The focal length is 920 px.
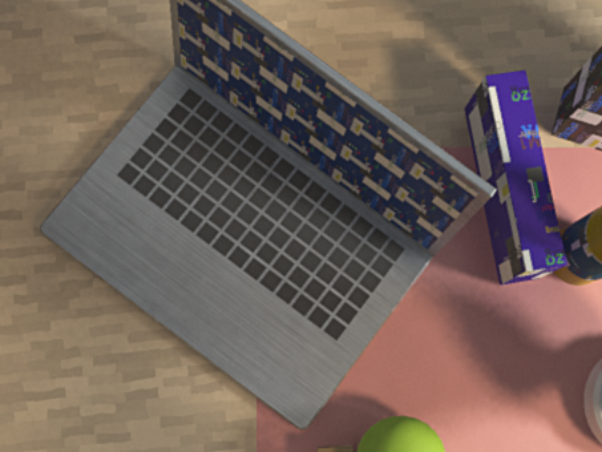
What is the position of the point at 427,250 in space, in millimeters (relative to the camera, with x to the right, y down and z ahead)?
(122, 24, 885)

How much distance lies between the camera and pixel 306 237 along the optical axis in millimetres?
888

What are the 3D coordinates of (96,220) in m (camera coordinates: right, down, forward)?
(-0.194, -0.006, 0.887)

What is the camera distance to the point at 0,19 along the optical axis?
36.79 inches

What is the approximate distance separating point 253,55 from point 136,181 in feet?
0.636

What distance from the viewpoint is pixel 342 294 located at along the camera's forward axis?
2.883 feet

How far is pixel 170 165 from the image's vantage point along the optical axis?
89.8 cm

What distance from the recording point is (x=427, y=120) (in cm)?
92.8

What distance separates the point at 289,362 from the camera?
2.842 feet

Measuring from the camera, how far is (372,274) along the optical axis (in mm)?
883

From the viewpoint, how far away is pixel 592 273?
82.9 centimetres

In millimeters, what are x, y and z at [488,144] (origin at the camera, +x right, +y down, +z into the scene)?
(176, -77, 862)

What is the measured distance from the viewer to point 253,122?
90.9 centimetres
